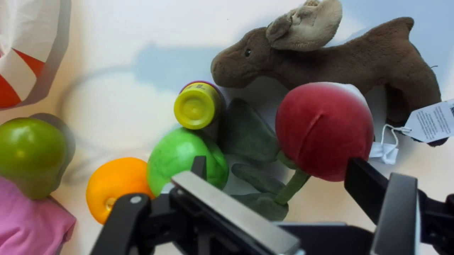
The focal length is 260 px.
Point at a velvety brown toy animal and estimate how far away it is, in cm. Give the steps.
Position in the image: (278, 52)
Edge pixels: (245, 35), (435, 78)
Size in the image = sqrt((435 - 245)**2 + (78 - 35)**2) = 195 px
Actual size ~ 17.7 cm
Distance = focal length * actual size / size in the image = 260 * 17.7 / 195 = 23.6 cm
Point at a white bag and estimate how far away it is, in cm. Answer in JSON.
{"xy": [29, 16], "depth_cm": 23.1}
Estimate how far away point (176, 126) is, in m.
0.298
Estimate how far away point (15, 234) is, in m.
0.269
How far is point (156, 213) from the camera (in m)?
0.106
